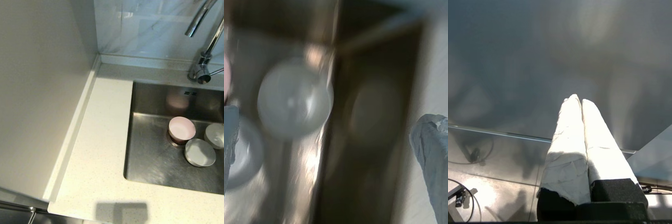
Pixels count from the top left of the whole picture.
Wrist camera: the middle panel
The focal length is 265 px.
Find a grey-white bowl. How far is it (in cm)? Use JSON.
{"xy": [247, 151], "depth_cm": 44.0}
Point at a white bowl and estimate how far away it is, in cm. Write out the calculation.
Position in the image: (294, 97)
Edges: (276, 65), (310, 133)
Size in pixels = sqrt((310 - 276)^2 + (133 - 65)^2) = 76 px
True size ≈ 12.5 cm
Distance = focal length * true size / size in pixels = 265 * 12.5 / 76 = 43.6 cm
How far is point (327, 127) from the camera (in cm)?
48.5
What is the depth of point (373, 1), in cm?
30.4
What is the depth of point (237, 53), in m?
0.427
